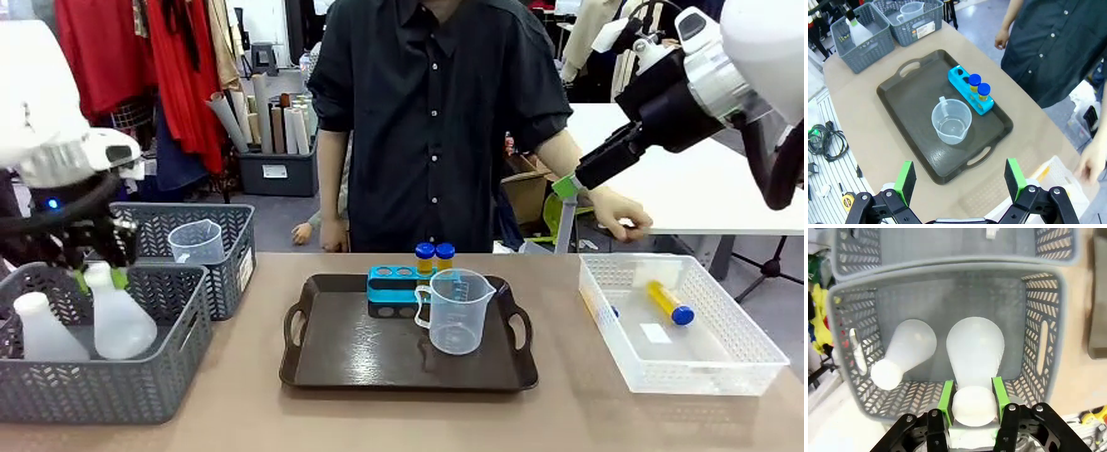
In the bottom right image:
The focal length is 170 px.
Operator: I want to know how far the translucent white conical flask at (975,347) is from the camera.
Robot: The picture puts the translucent white conical flask at (975,347) at a depth of 18.6 centimetres.
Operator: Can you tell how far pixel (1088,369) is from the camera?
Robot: The camera is separated from pixel (1088,369) by 32.2 centimetres.
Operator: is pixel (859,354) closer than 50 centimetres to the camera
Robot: Yes.
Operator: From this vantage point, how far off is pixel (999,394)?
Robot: In camera coordinates, pixel (999,394) has a depth of 12.2 centimetres.
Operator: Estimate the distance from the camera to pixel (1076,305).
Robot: Relative to the camera, pixel (1076,305) sits at a depth of 27.6 centimetres.
